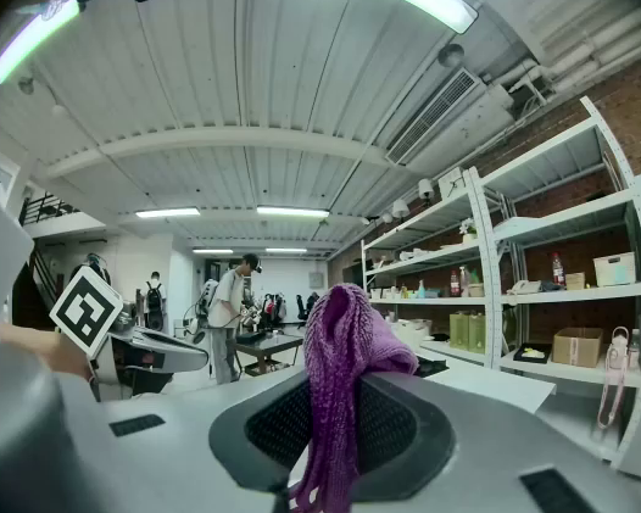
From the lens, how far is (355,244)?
4845mm

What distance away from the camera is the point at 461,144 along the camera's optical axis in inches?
59.64

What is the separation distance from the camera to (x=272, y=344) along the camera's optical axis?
163.5cm

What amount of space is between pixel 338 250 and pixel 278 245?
1.83 m

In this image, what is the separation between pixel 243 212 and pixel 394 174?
9.463ft

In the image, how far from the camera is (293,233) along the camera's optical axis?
16.924 ft

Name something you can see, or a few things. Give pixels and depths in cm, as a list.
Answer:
- purple knitted cloth (339, 379): 7.8 cm

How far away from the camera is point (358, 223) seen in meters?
4.30

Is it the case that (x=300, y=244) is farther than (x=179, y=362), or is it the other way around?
(x=300, y=244)

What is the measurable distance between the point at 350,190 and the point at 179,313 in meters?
5.14

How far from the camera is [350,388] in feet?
0.26

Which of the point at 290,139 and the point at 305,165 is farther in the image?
the point at 305,165

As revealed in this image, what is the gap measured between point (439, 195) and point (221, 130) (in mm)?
2674

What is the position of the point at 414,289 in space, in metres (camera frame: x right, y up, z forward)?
(1.440, -0.486, 2.585)

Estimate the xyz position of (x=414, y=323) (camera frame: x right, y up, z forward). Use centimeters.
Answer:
(105.1, -73.6, 182.3)

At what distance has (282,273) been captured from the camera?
5.97 meters

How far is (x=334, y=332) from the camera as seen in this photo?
89 millimetres

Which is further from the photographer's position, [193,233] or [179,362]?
[193,233]
